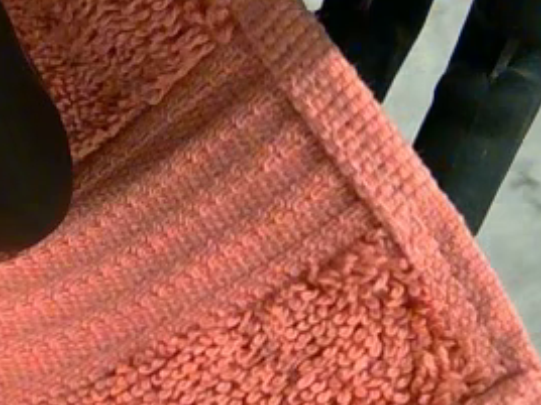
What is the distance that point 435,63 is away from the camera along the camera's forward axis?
0.533 m

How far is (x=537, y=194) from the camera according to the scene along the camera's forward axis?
52.6cm

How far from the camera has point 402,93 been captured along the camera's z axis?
0.543 metres

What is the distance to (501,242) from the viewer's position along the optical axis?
537mm

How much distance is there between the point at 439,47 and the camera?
532mm
